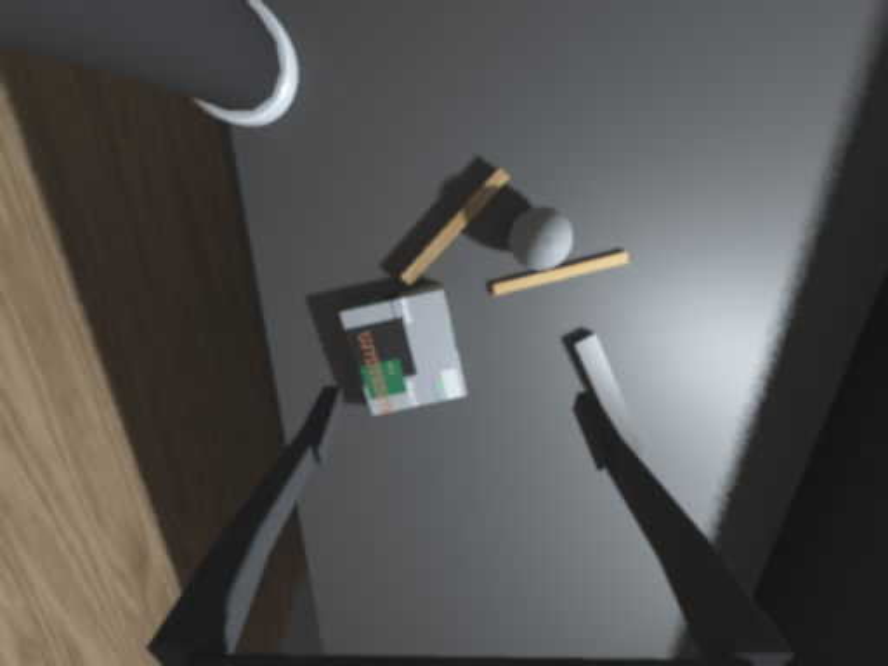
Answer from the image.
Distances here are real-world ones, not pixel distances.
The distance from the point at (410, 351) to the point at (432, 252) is 4 inches.
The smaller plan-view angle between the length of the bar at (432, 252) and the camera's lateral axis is 47 degrees.
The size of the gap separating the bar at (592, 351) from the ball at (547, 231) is 4 inches.
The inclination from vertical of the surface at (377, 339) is 90 degrees.
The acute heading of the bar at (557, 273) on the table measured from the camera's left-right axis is 13 degrees.
